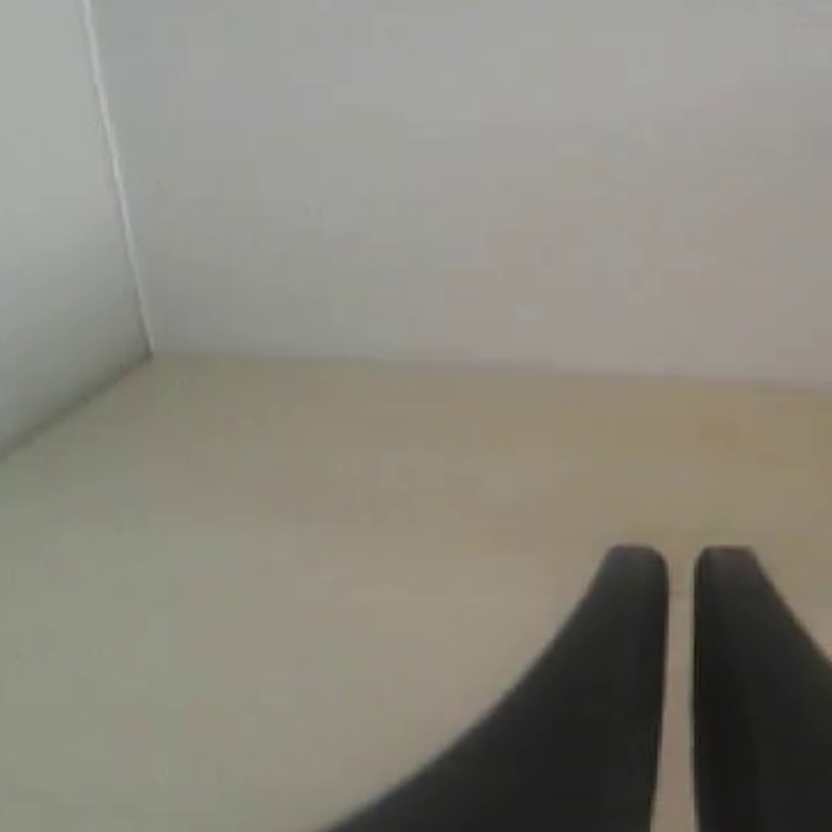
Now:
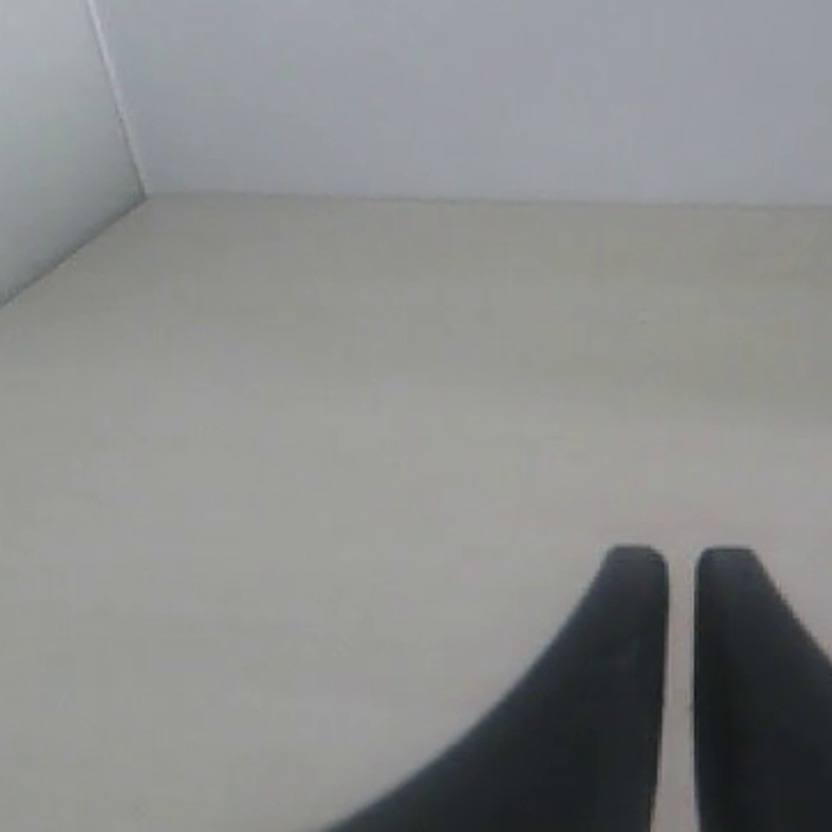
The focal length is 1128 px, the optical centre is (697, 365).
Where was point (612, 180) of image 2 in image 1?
[609, 353]
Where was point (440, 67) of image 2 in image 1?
[451, 243]
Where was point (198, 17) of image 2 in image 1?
[223, 187]
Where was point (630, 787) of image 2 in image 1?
on the gripper
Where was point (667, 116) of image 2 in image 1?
[665, 295]
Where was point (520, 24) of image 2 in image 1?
[530, 206]
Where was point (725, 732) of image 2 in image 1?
on the gripper
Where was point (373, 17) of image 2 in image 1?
[391, 194]
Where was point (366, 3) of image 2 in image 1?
[385, 182]
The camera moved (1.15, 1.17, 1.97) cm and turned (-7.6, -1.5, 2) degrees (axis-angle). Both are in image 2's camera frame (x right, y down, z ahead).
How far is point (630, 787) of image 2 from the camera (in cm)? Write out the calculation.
In image 1: it moves with the camera, so can't triangulate
Estimated depth: about 7.4 cm
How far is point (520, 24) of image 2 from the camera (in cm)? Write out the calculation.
In image 1: (530, 206)
Lens distortion: small
With the camera's turn undone = (530, 206) rotated by (7.6, 1.5, -2) degrees = (548, 56)
Parallax in y = 56 - 24 = 32 px
Pixels from centre = 56 - 365 = -309 px
Depth = (focal length * move down - pixels from centre * move ahead) / parallax = (1128 * 1.17 - (-309) * 1.97) / 32 = (1319.76 - (-608.73)) / 32 = 1928.49 / 32 = 60.3 cm
